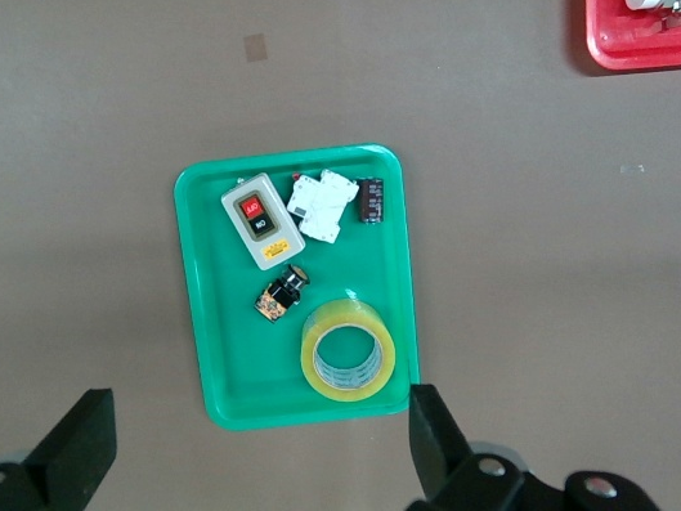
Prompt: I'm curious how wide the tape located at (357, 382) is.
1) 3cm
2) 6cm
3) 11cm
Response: 3

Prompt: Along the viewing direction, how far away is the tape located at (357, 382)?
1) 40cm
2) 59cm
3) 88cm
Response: 2

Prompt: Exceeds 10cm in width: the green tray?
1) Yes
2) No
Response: 1

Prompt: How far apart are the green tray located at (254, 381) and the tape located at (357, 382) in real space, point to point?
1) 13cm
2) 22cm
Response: 1

